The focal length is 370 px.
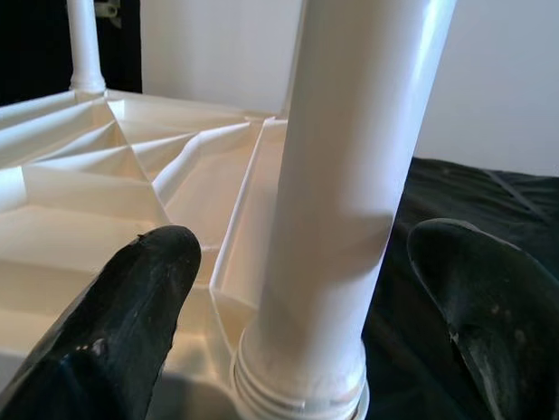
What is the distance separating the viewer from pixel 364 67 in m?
0.081

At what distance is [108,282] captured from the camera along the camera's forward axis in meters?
0.067

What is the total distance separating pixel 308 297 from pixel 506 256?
4.9 cm

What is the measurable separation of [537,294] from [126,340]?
7.0cm

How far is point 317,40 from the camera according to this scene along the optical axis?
0.273ft

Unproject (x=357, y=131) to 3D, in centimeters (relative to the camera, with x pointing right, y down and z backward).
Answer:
(1.8, -1.8, -8.6)

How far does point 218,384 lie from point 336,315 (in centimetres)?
5.3

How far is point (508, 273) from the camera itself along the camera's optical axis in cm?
6.8

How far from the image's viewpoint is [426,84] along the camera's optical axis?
8.7cm

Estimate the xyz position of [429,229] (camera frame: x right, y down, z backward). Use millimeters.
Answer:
(36, 5, -88)

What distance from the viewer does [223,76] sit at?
1.953 feet

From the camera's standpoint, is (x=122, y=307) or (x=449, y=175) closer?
(x=122, y=307)

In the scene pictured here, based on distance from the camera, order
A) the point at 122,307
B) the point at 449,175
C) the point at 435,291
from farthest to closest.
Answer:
the point at 449,175, the point at 435,291, the point at 122,307

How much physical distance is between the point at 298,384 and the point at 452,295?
0.055 metres

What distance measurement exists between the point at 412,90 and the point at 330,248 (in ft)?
0.142

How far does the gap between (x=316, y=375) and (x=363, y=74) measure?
8.5cm

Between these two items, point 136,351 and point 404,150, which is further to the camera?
point 404,150

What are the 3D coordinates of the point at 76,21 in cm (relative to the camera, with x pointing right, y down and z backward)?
(-26.9, -25.0, -47.6)

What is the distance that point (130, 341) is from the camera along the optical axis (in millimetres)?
62

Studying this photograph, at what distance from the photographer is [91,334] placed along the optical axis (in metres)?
0.057

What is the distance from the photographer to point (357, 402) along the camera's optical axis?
0.388 ft

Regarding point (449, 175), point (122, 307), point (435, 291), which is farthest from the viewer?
point (449, 175)

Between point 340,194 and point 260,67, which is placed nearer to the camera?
point 340,194
